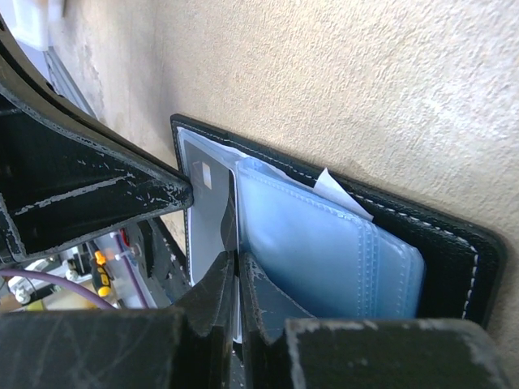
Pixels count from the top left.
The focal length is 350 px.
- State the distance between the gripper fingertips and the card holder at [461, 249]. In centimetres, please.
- 9.2 cm
